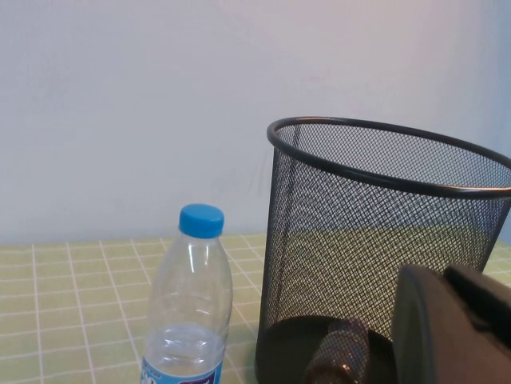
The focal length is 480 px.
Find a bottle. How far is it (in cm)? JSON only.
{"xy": [190, 306], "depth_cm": 34.6}
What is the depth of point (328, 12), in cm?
76.7
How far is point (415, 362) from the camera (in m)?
0.070
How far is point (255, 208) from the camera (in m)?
0.876
